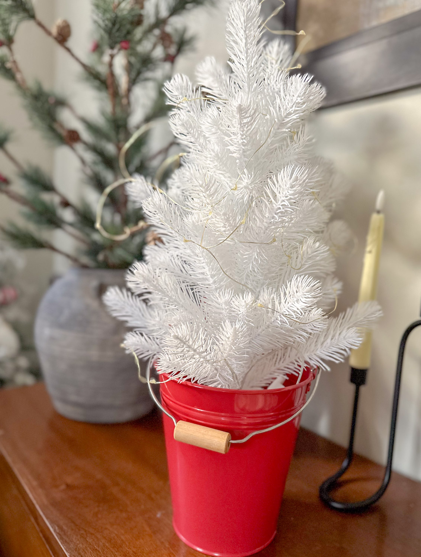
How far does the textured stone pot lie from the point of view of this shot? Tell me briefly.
Roughly 0.816m from the viewpoint.

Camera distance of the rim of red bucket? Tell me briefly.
Roughly 0.542m.

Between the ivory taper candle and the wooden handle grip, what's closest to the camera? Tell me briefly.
The closer one is the wooden handle grip.

